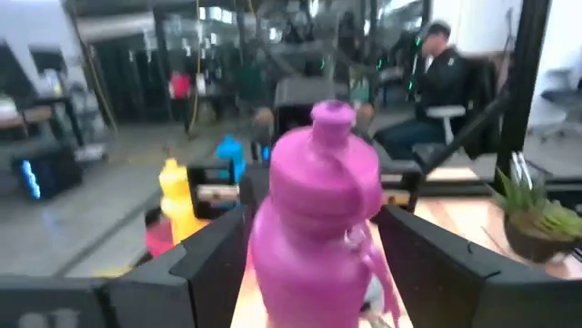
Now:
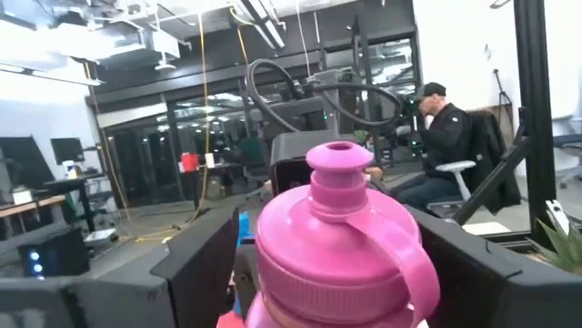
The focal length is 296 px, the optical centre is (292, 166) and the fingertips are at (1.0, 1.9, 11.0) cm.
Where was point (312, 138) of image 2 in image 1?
[311, 84]
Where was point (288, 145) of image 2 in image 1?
[290, 90]
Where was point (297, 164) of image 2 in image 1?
[297, 108]
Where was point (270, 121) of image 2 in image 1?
[273, 65]
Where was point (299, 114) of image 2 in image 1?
[300, 56]
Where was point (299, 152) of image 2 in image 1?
[300, 99]
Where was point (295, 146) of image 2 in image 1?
[296, 91]
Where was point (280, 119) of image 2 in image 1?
[282, 65]
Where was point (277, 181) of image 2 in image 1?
[279, 122]
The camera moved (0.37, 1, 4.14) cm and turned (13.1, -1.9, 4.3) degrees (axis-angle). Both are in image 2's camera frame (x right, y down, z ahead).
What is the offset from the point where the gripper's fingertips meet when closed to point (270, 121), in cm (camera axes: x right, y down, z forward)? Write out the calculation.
Match in image 1: (273, 65)
Lens distortion: small
Without the rotation = (273, 65) rotated by (-13.1, 1.9, -4.3) degrees = (279, 138)
Disparity in y = 138 - 121 = 17 px
Pixels from centre = 138 - 166 = -28 px
Depth = (focal length * move down - pixels from centre * move ahead) / disparity = (296 * 1 - (-28) * 4.14) / 17 = (296 - (-115.92)) / 17 = 411.92 / 17 = 24.2 cm
Right of the camera = (x - centre x) * depth / focal length = (270 - 292) * 24.2 / 296 = -1.8 cm
Down from the camera = (y - centre y) * depth / focal length = (121 - 166) * 24.2 / 296 = -3.7 cm
Offset = (right, down, depth) - fingertips = (-1.8, -3.7, 24.2) - (1.0, 1.9, 11.0) = (-2.8, -5.6, 13.2) cm
Would the fingertips close on that exact spot? no
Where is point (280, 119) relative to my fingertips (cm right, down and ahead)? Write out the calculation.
Match in image 1: (282, 65)
Lens distortion: small
Without the rotation = (282, 65) rotated by (-13.1, 1.9, -4.3) degrees = (287, 137)
Disparity in y = 137 - 119 = 18 px
Pixels from centre = 137 - 166 = -29 px
Depth = (focal length * move down - pixels from centre * move ahead) / disparity = (296 * 1 - (-29) * 4.14) / 18 = (296 - (-120.06)) / 18 = 416.06 / 18 = 23.1 cm
Right of the camera = (x - centre x) * depth / focal length = (280 - 292) * 23.1 / 296 = -0.9 cm
Down from the camera = (y - centre y) * depth / focal length = (119 - 166) * 23.1 / 296 = -3.7 cm
Offset = (right, down, depth) - fingertips = (-0.9, -3.7, 23.1) - (1.0, 1.9, 11.0) = (-1.9, -5.6, 12.1) cm
Would the fingertips close on that exact spot? no
